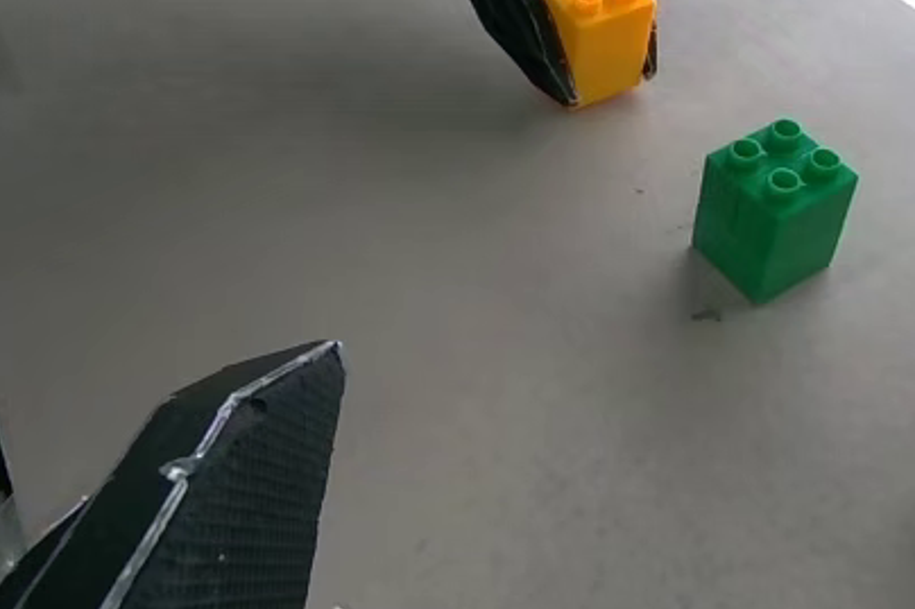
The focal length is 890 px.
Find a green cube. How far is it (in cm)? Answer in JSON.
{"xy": [777, 193], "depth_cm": 23.2}
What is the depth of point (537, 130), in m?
0.302
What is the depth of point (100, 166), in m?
0.291
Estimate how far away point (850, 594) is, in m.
0.201
